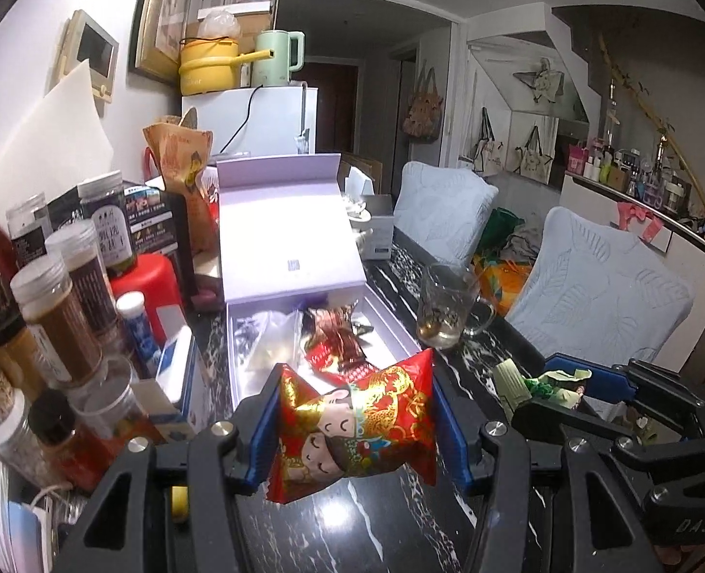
camera-to-point (x=438, y=272) distance = 0.44 m
farther one between point (x=561, y=179) and point (x=163, y=371) = point (x=561, y=179)
range offset point (x=466, y=96) behind point (x=375, y=191) = 0.40 m
measured depth of point (x=504, y=250) = 1.98 m
